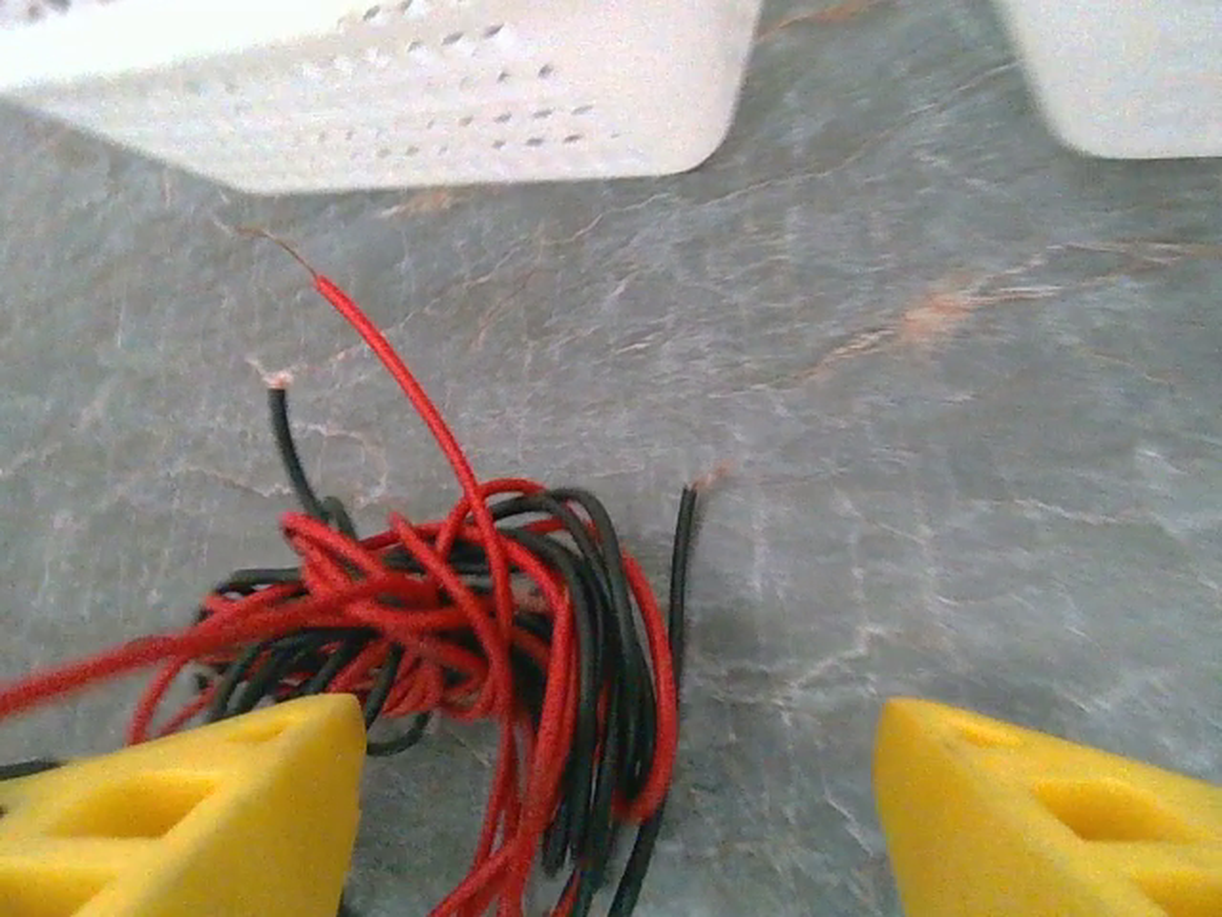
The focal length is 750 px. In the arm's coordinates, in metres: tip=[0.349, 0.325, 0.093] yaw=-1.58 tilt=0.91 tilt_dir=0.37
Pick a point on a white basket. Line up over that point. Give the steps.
White basket: at (270, 96)
Spot straight below the gripper: (771, 734)
Offset right in the picture ≈ -0.091 m
Offset up in the picture ≈ 0.142 m
Picture right, in the arm's axes = (cos(yaw), sin(yaw)) = (cos(-1.58), sin(-1.58)) = (-0.009, -1.000)
Picture up, in the arm's axes = (-sin(yaw), cos(yaw)) = (1.000, -0.009)
Move = offset right × picture right + offset up × picture up = -0.091 × (-0.009, -1.000) + 0.142 × (1.000, -0.009) = (0.143, 0.090) m
Target = tip + move = (0.349, 0.325) + (0.143, 0.090) = (0.492, 0.415) m
Distance to move = √(0.143² + 0.090²) = 0.169 m
Lined up before the move (within 0.02 m)? 0.169 ≥ 0.02, so no
